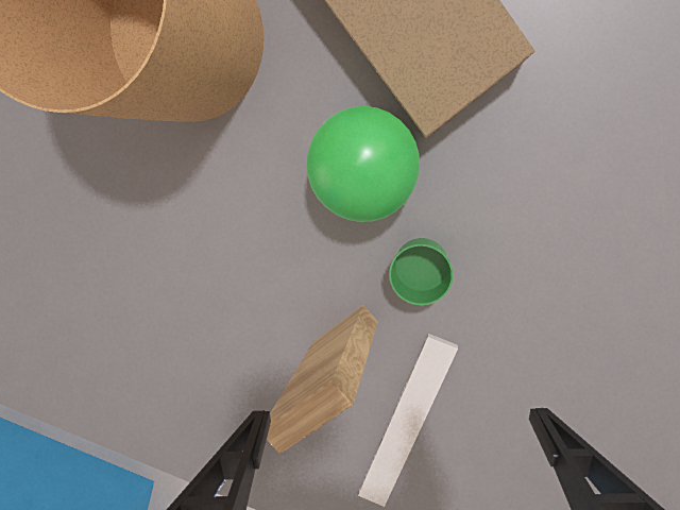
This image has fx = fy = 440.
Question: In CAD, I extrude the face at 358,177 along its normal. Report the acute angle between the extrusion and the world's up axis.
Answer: 9 deg

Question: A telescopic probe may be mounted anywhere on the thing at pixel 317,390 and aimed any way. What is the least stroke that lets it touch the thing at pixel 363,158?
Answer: 7 centimeters

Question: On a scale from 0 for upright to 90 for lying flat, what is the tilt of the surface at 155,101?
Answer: 0 deg

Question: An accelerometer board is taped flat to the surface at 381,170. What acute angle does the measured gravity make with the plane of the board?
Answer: 65 deg

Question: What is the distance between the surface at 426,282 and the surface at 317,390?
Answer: 12 centimeters

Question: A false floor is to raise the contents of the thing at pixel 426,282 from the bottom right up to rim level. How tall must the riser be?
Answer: 2 centimeters

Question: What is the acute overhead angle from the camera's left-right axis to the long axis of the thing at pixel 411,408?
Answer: 71 deg

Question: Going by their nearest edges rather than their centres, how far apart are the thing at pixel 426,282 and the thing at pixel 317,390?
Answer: 3 centimeters

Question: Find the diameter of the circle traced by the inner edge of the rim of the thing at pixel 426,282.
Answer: 4 centimeters

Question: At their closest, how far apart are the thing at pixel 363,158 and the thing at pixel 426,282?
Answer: 2 centimeters

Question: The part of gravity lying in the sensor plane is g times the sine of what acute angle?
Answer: 18 deg

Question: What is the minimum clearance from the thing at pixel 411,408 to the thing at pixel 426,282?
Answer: 3 centimeters

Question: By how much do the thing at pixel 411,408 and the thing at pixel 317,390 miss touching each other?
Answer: 4 centimeters

